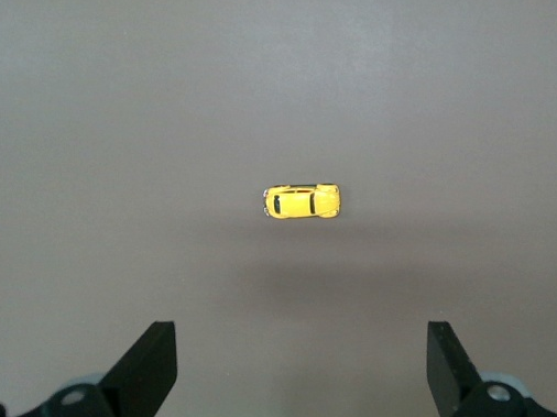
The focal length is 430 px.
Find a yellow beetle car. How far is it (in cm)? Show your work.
Location: (301, 201)
Endpoints: (264, 202), (340, 200)
Span in pixels = √((340 - 264)² + (202 - 200)²) = 76 px
Real span ≈ 10.7 cm
Depth = focal length · real span / span in pixels = 430 · 10.7 / 76 = 60.5 cm
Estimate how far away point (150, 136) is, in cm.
62.2
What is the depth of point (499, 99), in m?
0.595
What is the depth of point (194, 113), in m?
0.615
